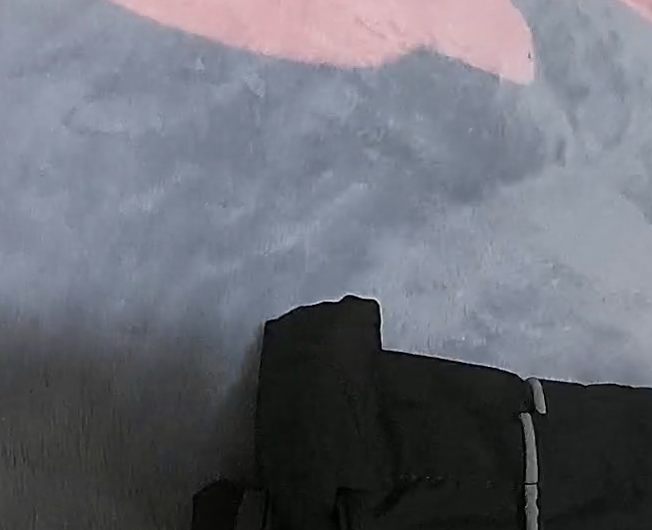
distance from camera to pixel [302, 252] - 16.3 centimeters.
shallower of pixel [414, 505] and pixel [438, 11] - Pixel [414, 505].
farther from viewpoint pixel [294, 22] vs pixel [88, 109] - Pixel [294, 22].
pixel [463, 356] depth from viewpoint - 16.3 centimeters.
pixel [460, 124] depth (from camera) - 21.7 centimeters.
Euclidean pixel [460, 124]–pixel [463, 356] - 9.3 centimeters.
